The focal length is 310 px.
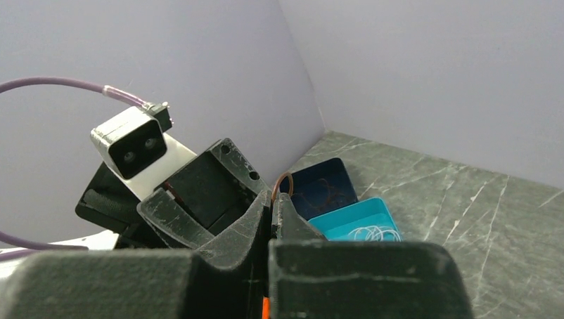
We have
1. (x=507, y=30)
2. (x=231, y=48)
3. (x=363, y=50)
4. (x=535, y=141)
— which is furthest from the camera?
(x=231, y=48)

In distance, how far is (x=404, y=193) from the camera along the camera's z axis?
72.0cm

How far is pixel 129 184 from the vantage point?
0.233 m

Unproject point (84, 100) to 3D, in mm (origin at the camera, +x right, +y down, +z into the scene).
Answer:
(-399, -120, 617)

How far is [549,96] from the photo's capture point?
19.67 inches

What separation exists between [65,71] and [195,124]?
284 millimetres

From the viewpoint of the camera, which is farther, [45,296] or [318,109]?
[318,109]

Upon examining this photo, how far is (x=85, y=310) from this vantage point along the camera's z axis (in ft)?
0.098

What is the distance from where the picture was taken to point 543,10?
0.437 m

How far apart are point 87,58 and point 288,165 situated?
23.92 inches

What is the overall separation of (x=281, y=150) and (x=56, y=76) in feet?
1.932

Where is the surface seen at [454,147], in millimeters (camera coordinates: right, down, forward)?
(407, -29, 708)

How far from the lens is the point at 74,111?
24.09 inches

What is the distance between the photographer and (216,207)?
24.0 centimetres

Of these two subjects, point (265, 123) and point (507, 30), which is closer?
point (507, 30)

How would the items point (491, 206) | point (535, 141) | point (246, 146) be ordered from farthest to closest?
point (246, 146) > point (491, 206) > point (535, 141)

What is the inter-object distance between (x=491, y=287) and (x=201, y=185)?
0.525 m

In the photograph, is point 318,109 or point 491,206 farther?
point 318,109

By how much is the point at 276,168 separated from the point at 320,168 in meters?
0.176

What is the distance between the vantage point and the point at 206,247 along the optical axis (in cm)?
8.2

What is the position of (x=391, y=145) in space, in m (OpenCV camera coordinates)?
(0.313, -0.041, 0.865)

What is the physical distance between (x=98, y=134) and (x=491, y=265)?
2.039 ft

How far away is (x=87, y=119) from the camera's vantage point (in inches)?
24.75
